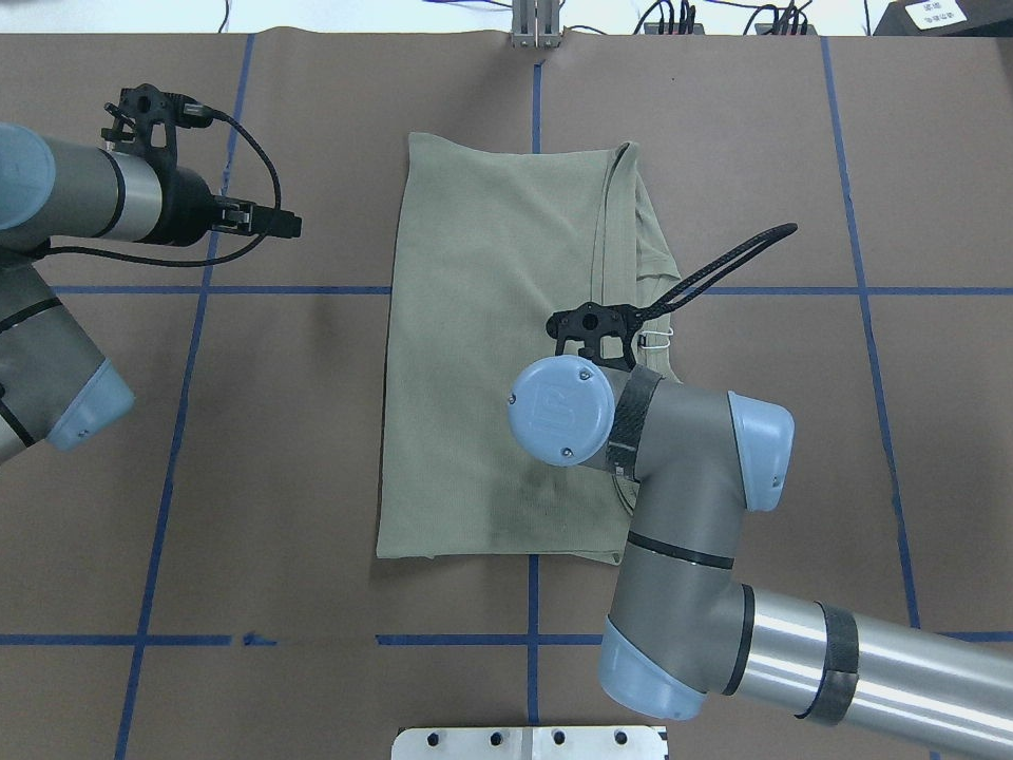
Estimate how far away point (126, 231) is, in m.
0.622
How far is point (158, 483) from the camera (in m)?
0.813
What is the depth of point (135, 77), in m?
1.013
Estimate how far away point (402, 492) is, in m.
0.782
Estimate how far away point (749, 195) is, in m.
0.948
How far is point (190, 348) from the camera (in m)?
0.865
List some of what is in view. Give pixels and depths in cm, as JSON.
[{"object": "aluminium frame post", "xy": [535, 23], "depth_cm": 99.1}]
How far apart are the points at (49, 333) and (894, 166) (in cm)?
96.6
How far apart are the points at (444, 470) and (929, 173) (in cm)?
73.1
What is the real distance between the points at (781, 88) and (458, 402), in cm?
62.5
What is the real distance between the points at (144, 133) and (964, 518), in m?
0.899
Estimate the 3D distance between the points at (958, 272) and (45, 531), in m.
1.089
